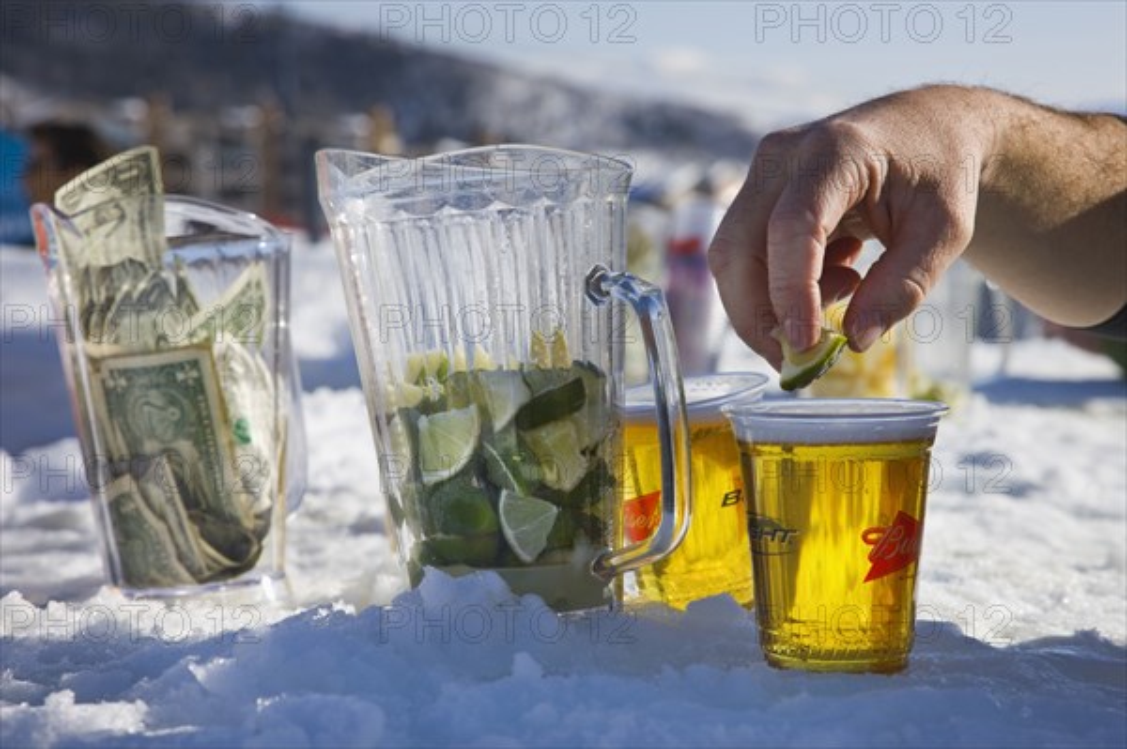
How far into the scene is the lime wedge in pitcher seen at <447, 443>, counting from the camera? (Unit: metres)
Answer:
Approx. 0.998 metres
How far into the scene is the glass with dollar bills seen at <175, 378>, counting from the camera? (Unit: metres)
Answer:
Approx. 1.148 metres
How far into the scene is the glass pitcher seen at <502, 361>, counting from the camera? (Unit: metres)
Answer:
Approx. 1.004 metres
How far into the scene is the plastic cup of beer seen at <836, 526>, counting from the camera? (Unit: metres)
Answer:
Approx. 0.936 metres
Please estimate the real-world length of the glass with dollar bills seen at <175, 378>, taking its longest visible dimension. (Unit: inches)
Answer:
Approx. 9.8 inches
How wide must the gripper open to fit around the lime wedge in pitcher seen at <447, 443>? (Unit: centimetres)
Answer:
Approx. 2.9 centimetres
